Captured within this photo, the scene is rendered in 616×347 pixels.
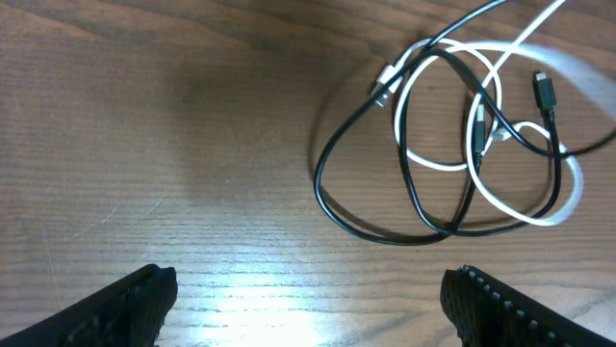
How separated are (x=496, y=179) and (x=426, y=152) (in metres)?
0.06

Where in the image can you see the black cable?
[321,200]

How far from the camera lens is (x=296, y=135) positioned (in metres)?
0.20

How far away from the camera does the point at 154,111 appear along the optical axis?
0.18m

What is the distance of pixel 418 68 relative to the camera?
0.722 feet

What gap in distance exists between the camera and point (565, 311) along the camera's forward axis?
0.854 ft

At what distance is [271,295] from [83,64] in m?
0.18

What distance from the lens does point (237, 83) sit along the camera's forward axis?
0.638ft

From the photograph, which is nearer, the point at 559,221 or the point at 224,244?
the point at 224,244

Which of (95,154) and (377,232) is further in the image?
(377,232)

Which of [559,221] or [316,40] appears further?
[559,221]

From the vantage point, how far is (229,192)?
0.20 m

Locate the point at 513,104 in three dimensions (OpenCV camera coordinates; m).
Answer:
(0.157, -0.054, 0.240)

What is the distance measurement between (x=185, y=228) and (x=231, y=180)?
0.133ft

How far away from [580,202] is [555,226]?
0.03 metres

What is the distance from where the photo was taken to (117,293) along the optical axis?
7.7 cm

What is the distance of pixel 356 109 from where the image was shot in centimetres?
21.2

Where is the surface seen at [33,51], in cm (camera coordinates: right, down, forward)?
(-15.2, -6.7, 17.0)
